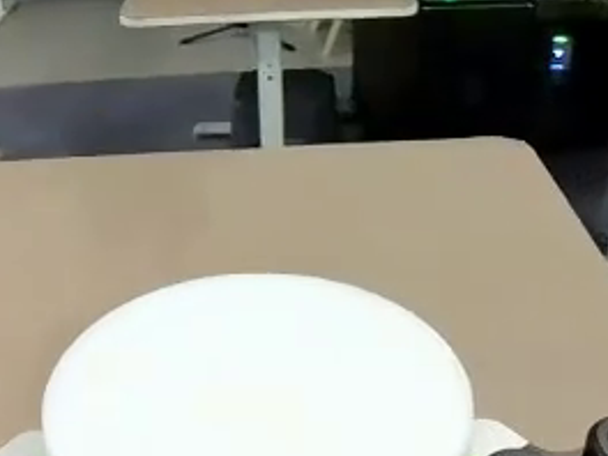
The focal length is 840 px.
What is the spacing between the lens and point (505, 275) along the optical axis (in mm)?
628

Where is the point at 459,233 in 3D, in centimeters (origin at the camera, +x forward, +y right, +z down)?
(68.1, 12.8, 0.6)

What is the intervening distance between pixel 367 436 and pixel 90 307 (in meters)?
0.542

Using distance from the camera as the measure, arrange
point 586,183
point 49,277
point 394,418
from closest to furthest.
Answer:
point 394,418
point 49,277
point 586,183

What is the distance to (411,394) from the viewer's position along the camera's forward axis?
0.324 feet

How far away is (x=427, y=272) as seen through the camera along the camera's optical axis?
2.092ft

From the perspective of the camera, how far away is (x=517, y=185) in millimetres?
744

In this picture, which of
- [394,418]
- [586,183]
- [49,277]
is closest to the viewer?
[394,418]

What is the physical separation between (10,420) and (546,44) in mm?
2345

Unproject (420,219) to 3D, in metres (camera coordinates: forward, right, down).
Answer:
(0.700, 0.098, -0.006)

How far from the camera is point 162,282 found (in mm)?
638

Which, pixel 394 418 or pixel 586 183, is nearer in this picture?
pixel 394 418

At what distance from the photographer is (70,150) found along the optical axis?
2.856 m

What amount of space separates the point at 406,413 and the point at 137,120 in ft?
9.970

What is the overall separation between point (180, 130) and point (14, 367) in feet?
8.127

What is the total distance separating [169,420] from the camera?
95 millimetres

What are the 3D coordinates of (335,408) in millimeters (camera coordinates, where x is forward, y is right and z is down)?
(97, 4, 21)

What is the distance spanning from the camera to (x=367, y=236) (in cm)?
68.5

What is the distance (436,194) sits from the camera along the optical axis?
73.3 centimetres

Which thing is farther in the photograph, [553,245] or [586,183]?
[586,183]

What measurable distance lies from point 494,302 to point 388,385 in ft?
1.699

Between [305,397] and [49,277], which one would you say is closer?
[305,397]

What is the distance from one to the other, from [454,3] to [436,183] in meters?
1.011
